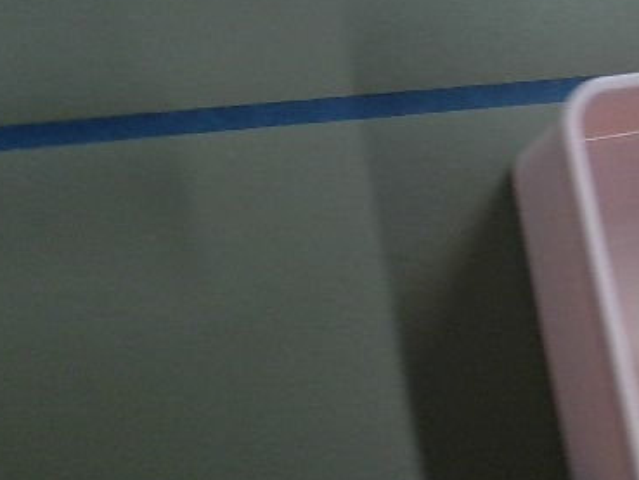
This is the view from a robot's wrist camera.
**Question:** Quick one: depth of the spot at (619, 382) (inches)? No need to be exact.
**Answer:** Its depth is about 9 inches.

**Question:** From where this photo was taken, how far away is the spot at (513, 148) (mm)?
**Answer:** About 333 millimetres.

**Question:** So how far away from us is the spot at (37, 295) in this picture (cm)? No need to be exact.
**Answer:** The camera is 33 centimetres from the spot at (37, 295).

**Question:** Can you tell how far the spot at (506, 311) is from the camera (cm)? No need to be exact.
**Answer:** About 33 centimetres from the camera.

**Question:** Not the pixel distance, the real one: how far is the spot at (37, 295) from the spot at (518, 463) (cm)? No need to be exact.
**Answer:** ~20 centimetres

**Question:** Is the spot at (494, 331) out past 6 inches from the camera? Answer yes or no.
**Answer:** Yes

